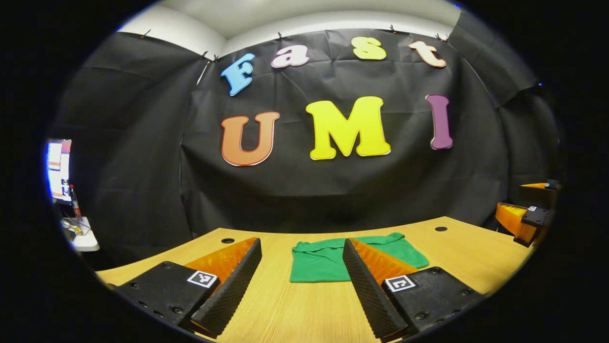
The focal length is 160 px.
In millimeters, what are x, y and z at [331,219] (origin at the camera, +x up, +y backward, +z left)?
(-224, -609, -110)

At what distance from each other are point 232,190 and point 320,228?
0.45m

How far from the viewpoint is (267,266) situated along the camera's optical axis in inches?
14.00

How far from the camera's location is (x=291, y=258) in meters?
0.40

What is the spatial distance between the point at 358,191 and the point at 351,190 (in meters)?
0.03

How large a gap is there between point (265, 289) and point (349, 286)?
18.6 cm

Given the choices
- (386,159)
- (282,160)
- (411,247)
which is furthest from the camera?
(282,160)

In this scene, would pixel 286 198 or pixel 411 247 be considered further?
pixel 286 198

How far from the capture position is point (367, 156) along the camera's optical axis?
584 mm

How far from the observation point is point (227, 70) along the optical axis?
736 mm

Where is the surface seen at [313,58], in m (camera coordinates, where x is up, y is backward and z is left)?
(0.687, -0.630, -0.051)

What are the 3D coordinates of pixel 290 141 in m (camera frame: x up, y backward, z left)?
(0.143, -0.654, 0.059)

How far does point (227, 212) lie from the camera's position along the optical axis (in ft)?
2.23

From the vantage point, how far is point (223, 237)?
547 millimetres

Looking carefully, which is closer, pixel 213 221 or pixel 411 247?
pixel 411 247

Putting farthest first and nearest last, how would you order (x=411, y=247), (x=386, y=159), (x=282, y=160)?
(x=282, y=160), (x=386, y=159), (x=411, y=247)

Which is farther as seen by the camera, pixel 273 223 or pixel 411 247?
pixel 273 223

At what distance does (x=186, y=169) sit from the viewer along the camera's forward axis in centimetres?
68.8

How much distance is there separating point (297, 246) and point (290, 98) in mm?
714

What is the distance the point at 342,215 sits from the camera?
1.968ft

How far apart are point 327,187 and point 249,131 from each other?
1.534ft

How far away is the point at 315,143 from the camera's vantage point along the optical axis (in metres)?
0.63

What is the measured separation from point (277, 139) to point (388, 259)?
2.123 feet
